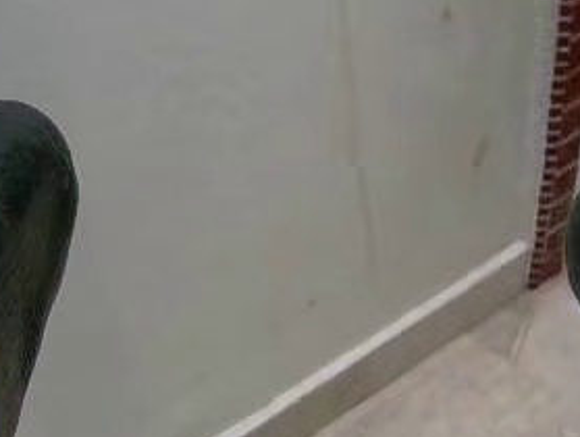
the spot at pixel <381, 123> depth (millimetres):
917
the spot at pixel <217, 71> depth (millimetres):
758
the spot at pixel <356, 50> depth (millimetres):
849
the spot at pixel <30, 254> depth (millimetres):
85
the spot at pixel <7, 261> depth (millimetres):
79
